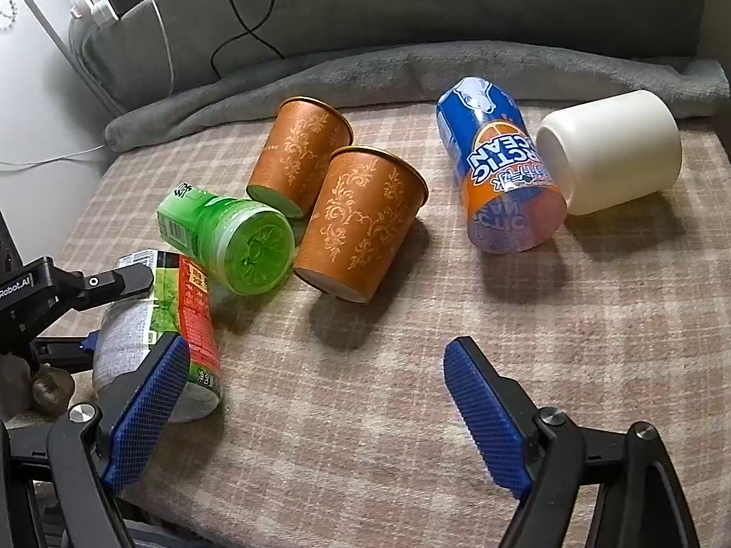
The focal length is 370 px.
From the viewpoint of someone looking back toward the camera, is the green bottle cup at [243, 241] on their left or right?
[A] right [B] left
A

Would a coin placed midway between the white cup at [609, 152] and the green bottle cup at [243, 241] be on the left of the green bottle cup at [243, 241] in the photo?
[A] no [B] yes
A

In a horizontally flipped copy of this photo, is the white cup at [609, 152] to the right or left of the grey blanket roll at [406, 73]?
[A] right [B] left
B

